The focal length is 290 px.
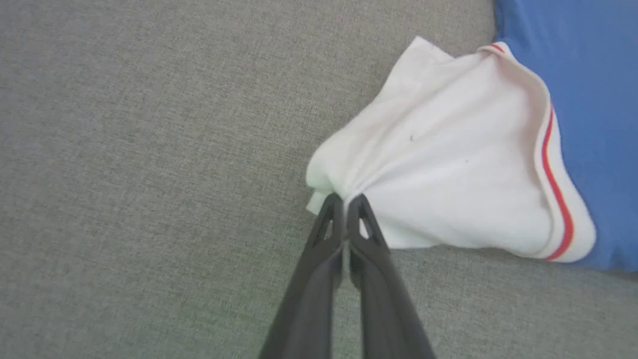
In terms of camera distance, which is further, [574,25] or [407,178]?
[574,25]

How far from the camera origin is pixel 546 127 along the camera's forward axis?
144mm

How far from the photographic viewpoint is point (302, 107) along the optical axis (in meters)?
0.155

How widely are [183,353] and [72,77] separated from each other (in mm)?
146

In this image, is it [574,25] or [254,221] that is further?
[574,25]

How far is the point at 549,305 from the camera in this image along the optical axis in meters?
0.134

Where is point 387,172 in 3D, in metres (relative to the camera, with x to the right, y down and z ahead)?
(0.027, -0.003, 0.113)

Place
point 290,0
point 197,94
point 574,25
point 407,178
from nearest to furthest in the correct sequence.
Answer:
point 407,178, point 197,94, point 290,0, point 574,25

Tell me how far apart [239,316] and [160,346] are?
0.111 feet

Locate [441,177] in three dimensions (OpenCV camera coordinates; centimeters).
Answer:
(5.5, -0.1, 12.7)

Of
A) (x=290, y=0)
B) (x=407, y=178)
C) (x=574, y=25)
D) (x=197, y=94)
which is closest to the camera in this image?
(x=407, y=178)

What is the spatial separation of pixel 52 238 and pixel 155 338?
0.063 metres

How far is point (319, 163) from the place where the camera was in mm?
109

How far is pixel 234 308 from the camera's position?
126 millimetres

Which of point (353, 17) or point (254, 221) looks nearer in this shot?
point (254, 221)

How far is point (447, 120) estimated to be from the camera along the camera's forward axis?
0.136 metres

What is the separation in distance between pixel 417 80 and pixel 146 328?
175 mm

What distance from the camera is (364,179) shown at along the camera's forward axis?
0.104 meters

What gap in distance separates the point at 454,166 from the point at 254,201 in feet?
0.310

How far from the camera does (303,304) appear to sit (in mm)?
63

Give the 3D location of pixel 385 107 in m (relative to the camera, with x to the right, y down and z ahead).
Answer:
(0.032, -0.035, 0.139)

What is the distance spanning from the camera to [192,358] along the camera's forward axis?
0.395 feet

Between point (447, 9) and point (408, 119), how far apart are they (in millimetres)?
124
